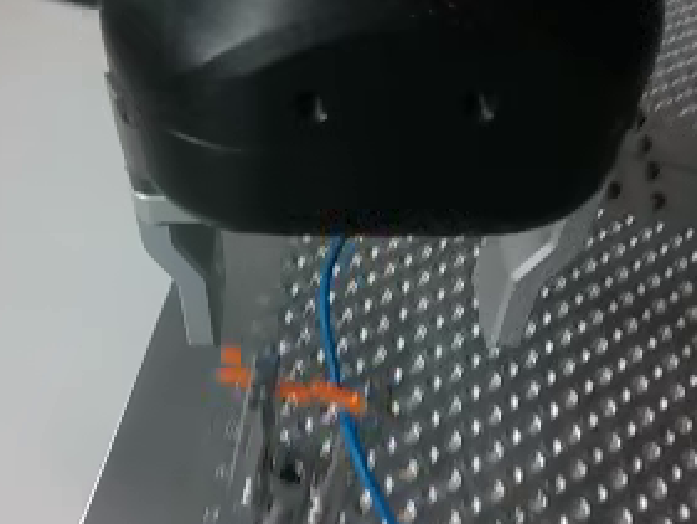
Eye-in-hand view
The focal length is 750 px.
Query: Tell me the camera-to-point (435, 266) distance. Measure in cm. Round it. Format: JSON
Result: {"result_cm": 44}
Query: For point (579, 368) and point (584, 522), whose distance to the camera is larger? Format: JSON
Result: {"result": "point (579, 368)"}
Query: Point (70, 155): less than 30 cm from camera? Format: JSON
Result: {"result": false}
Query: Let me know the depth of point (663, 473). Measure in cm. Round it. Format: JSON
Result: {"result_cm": 37}
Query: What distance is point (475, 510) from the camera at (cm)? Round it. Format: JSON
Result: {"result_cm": 34}
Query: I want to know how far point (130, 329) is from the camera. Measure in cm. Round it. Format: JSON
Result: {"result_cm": 37}
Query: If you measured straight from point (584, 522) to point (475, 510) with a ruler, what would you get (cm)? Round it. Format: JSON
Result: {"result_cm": 5}
